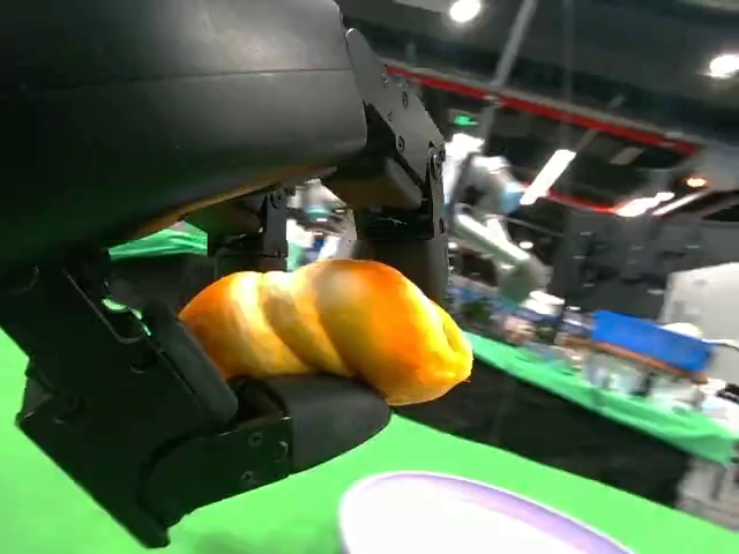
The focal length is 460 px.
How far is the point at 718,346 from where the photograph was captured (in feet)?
3.704

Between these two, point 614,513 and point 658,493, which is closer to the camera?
point 614,513

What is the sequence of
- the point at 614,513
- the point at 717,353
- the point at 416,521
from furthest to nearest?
the point at 717,353 > the point at 614,513 > the point at 416,521

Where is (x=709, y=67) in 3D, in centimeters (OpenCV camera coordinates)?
(291.6, -185.6, 392.8)

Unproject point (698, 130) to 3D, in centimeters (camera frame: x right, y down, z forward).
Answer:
(331.4, -152.8, 462.3)

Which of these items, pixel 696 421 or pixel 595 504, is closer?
pixel 595 504

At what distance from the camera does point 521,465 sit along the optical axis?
500 mm

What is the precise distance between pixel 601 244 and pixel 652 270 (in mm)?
312

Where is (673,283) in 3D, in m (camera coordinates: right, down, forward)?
(1.133, 0.018, 1.714)

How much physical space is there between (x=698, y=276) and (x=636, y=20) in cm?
322.9

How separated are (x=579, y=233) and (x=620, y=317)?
1.730 m

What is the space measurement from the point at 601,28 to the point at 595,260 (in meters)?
2.619

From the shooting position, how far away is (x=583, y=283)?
8.433 feet

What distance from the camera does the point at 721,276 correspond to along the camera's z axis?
4.762ft

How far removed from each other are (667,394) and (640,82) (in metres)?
4.393

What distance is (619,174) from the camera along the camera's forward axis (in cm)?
564.1

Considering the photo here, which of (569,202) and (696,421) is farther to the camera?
(569,202)

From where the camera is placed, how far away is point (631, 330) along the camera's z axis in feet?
3.383

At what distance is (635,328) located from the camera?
3.372 feet

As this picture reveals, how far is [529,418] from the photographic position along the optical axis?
93.2 centimetres

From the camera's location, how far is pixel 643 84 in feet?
14.210

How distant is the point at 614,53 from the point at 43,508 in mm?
5050

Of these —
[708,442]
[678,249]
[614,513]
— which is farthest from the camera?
[678,249]
